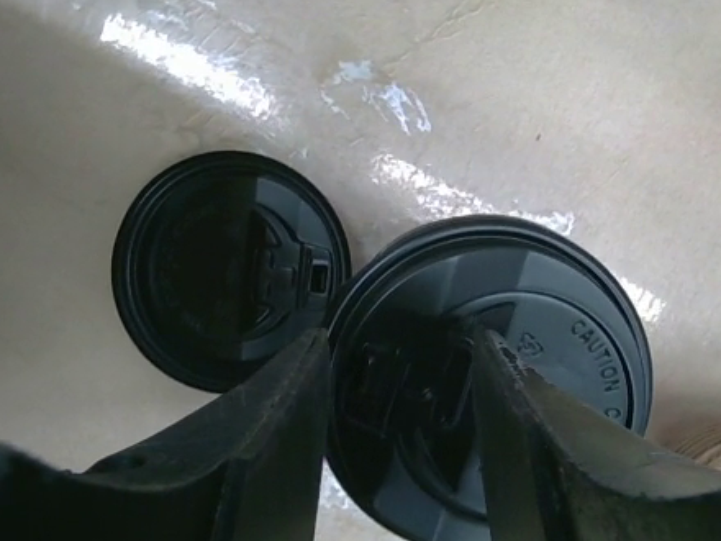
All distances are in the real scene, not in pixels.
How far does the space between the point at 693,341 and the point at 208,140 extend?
0.744 ft

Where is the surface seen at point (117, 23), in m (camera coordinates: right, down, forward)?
(-0.098, -0.100, 0.266)

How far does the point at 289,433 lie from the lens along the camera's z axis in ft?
0.312

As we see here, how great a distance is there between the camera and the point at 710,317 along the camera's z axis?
0.901ft

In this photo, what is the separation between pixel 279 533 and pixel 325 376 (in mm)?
47

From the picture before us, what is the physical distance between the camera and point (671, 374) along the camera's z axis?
27.7cm

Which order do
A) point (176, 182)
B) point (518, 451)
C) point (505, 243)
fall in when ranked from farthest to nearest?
point (176, 182) > point (505, 243) > point (518, 451)

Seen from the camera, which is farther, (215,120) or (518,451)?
(215,120)

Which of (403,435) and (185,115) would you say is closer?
(403,435)

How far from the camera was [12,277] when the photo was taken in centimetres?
27.4

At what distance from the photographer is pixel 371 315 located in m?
0.156

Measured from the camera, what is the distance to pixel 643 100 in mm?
267

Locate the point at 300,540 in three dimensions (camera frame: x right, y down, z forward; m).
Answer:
(-0.010, 0.044, 0.107)

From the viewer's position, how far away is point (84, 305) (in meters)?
0.275

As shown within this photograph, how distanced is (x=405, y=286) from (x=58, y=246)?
180 millimetres

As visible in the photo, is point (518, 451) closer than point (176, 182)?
Yes

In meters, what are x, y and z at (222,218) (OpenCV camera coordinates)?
(-0.054, -0.020, 0.258)

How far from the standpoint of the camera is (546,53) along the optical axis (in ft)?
0.871

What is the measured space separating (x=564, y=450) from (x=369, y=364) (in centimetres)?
8.3

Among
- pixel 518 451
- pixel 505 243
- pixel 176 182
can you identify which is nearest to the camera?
pixel 518 451

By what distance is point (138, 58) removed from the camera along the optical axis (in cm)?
26.7

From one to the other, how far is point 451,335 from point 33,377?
7.96 inches

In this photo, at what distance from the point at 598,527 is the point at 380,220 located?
22.6cm
